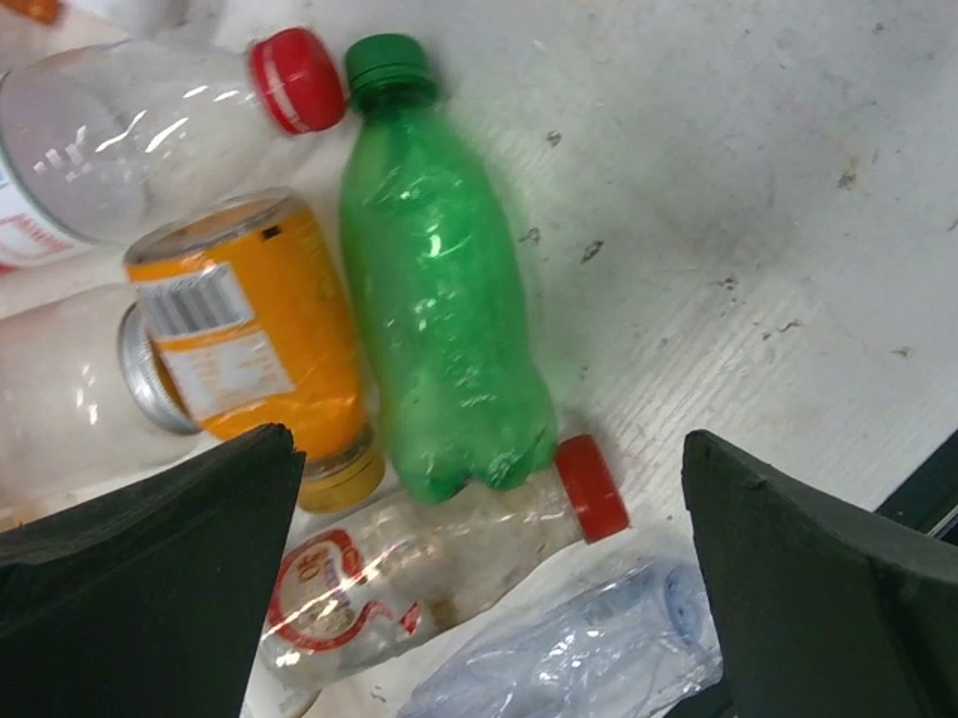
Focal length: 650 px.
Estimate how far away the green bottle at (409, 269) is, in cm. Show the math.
Real size ~ 5.5 cm
Edges: (350, 284), (512, 245)
Size in the image = sqrt((512 - 350)**2 + (284 - 245)**2) = 167 px
Depth = focal length * real size / size in the image = 650 * 5.5 / 167 = 21.4 cm
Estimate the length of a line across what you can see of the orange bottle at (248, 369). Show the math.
Real size ~ 6.1 cm
Edges: (180, 395), (354, 329)
Size in the image = sqrt((354 - 180)**2 + (395 - 329)**2) = 186 px
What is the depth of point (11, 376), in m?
0.235
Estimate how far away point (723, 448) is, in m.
0.127
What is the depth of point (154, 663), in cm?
9.0
